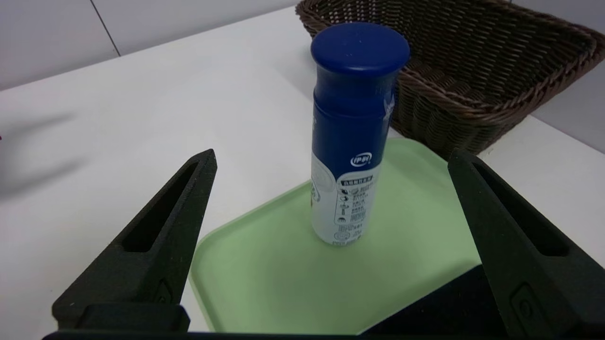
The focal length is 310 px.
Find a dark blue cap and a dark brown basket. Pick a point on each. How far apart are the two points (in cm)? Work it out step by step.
Dark blue cap: at (358, 48), depth ~ 14.7 cm
Dark brown basket: at (501, 55), depth ~ 37.1 cm
Difference across the image ~ 22.9 cm
Depth difference = 37.1 - 14.7 = 22.4 cm
Total distance = sqrt(difference across the image**2 + depth difference**2) = sqrt(22.9**2 + 22.4**2) = 32.0 cm
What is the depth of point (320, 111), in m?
0.170
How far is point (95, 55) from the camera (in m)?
0.513
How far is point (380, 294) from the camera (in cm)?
24.5
